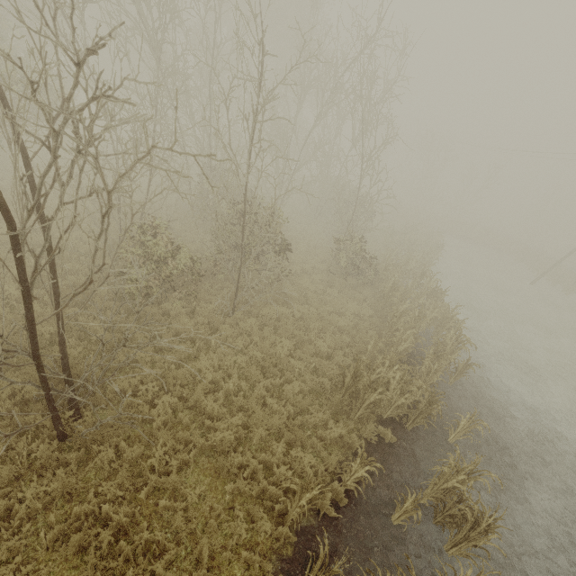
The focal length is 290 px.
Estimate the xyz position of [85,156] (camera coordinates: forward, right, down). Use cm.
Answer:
(413, -290, -189)

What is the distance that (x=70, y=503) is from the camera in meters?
5.14

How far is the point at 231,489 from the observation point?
589cm

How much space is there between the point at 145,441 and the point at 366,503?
5145mm

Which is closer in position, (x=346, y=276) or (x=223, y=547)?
(x=223, y=547)

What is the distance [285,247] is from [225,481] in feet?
26.7

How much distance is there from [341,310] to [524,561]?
879 centimetres

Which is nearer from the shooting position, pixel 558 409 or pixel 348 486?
pixel 348 486

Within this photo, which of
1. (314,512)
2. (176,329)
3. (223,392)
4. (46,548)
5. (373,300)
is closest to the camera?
(46,548)

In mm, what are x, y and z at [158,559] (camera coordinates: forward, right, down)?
(4855, -2177, 4575)

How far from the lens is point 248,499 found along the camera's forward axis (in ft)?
19.5

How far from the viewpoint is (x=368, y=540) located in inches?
235

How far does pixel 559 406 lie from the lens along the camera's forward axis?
12008mm

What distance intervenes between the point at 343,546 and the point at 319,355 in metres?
5.27

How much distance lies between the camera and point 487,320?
57.2 ft

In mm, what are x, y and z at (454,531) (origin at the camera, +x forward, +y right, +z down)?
(6613, 3813, 5590)

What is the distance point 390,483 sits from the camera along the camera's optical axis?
7102 mm

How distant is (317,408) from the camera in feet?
26.5

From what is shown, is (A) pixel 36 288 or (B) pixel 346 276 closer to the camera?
(A) pixel 36 288

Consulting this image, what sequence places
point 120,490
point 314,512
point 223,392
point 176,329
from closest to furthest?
point 120,490 → point 314,512 → point 223,392 → point 176,329

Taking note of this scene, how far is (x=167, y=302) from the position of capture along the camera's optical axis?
995 cm

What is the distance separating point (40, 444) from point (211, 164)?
13.6 m
